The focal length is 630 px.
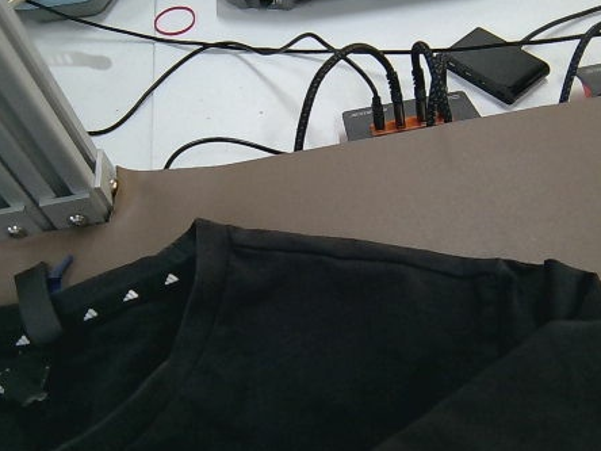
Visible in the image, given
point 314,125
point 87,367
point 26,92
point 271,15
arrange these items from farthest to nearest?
point 271,15 → point 314,125 → point 87,367 → point 26,92

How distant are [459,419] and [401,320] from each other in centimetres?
6.0

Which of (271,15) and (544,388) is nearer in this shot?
(544,388)

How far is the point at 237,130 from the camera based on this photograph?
508 mm

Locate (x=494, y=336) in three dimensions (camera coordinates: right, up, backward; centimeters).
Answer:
(8.1, -4.6, -25.9)

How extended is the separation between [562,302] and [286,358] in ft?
0.389

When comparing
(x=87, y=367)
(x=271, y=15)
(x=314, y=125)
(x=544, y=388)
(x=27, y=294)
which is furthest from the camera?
(x=271, y=15)

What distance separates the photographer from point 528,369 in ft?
0.763

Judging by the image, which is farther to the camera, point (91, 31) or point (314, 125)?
point (91, 31)

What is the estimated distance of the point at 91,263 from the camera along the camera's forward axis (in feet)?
1.037

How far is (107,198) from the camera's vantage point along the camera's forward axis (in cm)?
31.9

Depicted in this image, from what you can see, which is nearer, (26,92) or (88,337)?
(26,92)

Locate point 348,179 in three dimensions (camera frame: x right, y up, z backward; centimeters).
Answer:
(2.5, 2.4, -32.8)

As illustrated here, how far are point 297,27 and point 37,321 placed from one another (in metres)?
0.384

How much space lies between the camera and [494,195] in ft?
1.014

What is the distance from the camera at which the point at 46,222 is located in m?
0.323

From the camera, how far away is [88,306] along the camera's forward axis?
0.284m

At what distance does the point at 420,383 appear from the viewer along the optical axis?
255mm

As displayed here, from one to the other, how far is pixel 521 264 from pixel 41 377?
220mm

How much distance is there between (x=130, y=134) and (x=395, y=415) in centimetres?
36.1

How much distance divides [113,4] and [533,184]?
486 millimetres

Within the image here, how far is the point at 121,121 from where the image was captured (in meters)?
0.532

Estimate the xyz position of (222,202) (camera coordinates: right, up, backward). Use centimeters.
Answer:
(-4.1, 1.2, -33.1)
